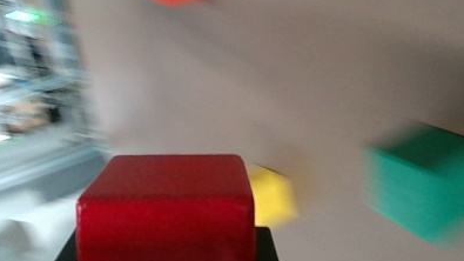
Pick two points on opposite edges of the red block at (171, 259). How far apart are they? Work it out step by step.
Real size ~ 4.9 cm
Edge pixels: (79, 259), (254, 259)
Size in the image = 254 - 79 = 175 px
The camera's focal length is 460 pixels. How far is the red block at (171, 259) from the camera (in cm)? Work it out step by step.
Depth = focal length * real size / size in the image = 460 * 4.9 / 175 = 12.9 cm
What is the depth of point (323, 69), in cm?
38.2
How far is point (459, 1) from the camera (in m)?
0.255
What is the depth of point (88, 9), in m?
1.139
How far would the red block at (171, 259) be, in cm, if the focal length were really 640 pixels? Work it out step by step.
Depth = focal length * real size / size in the image = 640 * 4.9 / 175 = 17.9 cm
